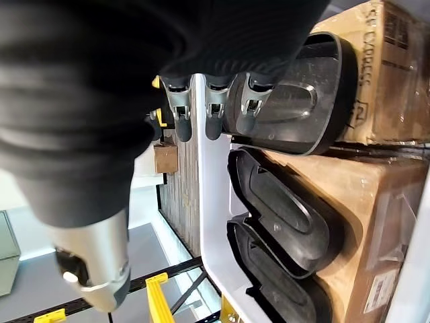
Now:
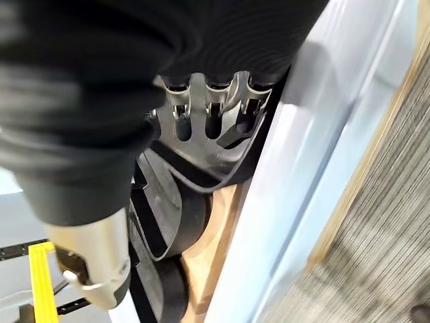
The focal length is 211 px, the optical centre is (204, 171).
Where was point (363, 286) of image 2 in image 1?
out of view
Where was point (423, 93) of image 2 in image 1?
out of view
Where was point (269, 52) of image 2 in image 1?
on the gripper
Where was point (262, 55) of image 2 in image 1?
on the gripper
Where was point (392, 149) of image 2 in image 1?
out of view
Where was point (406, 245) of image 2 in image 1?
out of view
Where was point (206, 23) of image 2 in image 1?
on the gripper
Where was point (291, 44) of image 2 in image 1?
on the gripper
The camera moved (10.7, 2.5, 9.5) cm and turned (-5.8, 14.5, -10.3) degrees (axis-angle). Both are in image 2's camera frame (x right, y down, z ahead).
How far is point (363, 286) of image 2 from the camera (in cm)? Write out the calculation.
Match in image 1: out of view, so can't triangulate
Estimated depth ~ 69.4 cm
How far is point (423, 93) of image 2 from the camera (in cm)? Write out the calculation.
Match in image 1: out of view, so can't triangulate
Estimated depth ~ 53.3 cm
